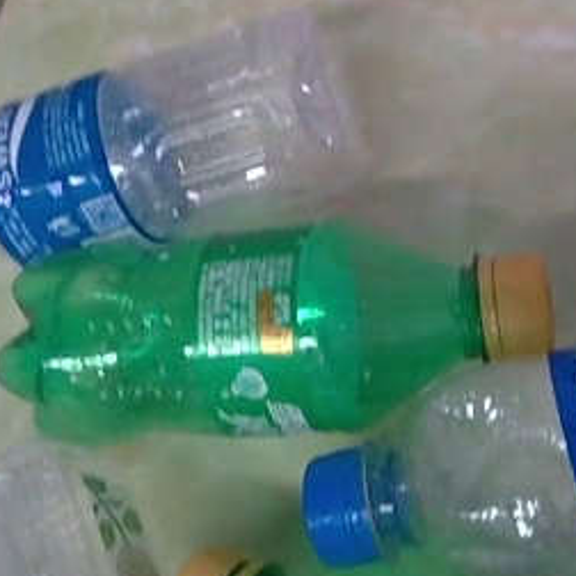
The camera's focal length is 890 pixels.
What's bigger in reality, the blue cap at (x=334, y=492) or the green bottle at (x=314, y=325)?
the green bottle
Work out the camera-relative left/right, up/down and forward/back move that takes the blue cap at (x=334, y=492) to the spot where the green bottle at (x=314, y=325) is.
left: 0.5 cm, up: 4.3 cm, forward: 0.2 cm
